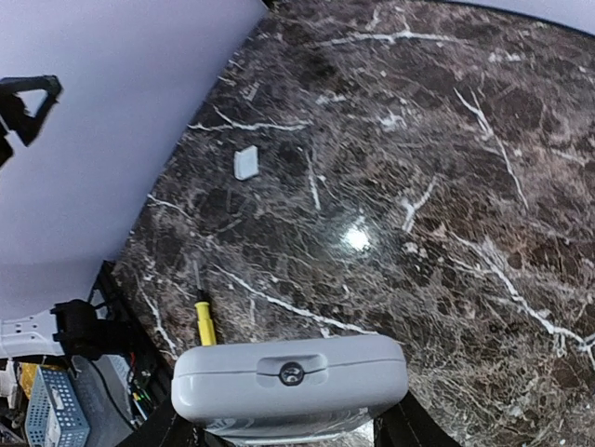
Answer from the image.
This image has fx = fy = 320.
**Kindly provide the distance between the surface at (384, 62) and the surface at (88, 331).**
58.4 centimetres

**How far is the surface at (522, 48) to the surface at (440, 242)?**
28.6 centimetres

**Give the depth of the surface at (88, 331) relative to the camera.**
39.7 centimetres

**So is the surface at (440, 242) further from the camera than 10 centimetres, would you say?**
Yes

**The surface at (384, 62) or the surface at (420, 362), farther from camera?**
The surface at (384, 62)

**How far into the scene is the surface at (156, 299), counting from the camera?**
50.0 centimetres

